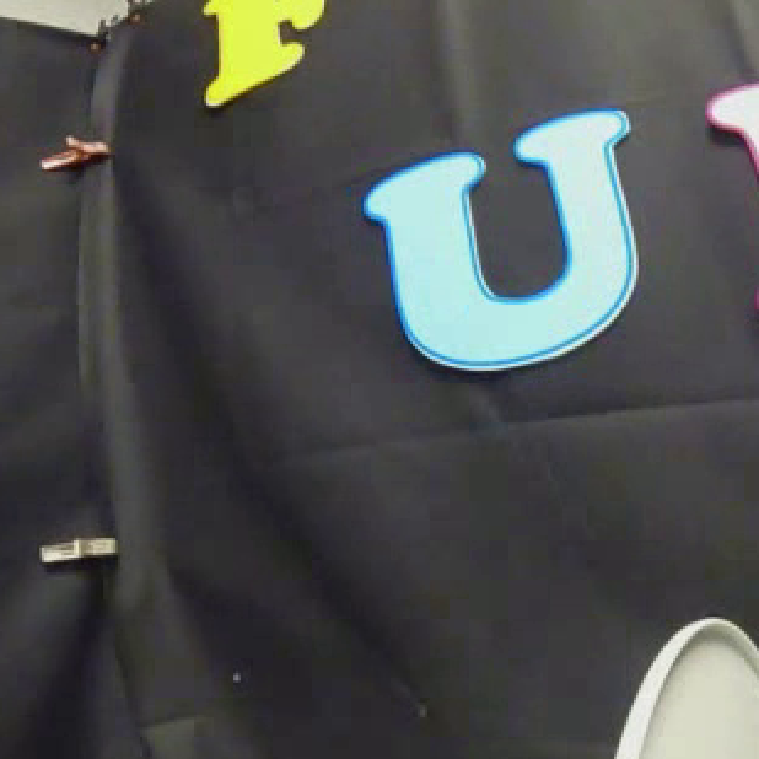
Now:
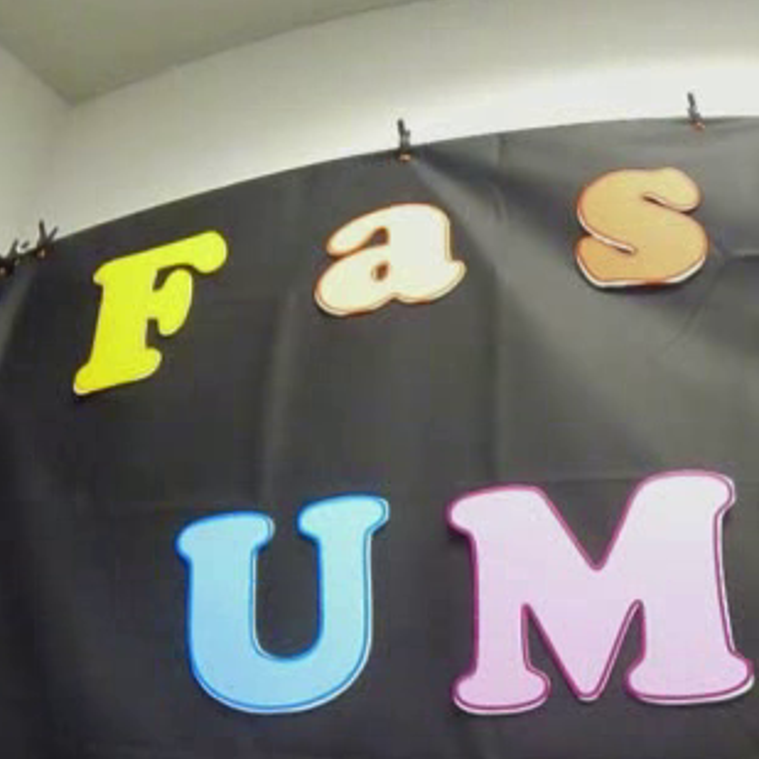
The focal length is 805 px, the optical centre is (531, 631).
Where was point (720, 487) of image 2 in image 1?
out of view
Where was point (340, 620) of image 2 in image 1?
[592, 242]
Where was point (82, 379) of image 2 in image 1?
[214, 92]
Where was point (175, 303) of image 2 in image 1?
[307, 3]
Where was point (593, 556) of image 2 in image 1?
out of view
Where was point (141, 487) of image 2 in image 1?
[310, 166]
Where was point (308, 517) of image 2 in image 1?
[527, 143]
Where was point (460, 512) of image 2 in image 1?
[721, 109]
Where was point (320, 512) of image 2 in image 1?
[541, 136]
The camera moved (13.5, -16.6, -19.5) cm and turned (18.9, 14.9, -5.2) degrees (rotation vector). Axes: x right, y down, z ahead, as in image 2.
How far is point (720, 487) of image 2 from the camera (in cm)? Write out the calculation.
Same point in image 1: out of view, so can't triangulate
Estimated depth ≈ 97.6 cm
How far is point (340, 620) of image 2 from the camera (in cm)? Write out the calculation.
Same point in image 1: (592, 242)
Lens distortion: too large to triangulate
Estimated depth ≈ 100.2 cm
